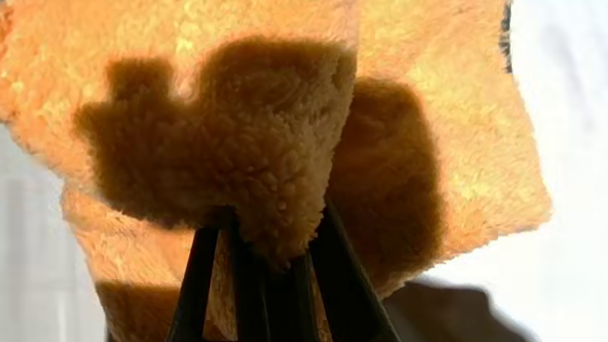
the spot at pixel (599, 37) distance to camera = 17.7 centimeters.
measured depth of the spot at pixel (367, 145) = 13.8 centimeters.
distance camera to the spot at pixel (45, 310) = 17.6 centimeters.
measured depth of the spot at pixel (49, 211) = 17.6 centimeters.
sensor-to-spot at pixel (59, 239) distance = 17.6 centimeters.
range to the spot at pixel (342, 182) = 13.8 centimeters.
measured distance the spot at pixel (599, 37) to the spot at pixel (49, 211) = 17.7 centimeters.
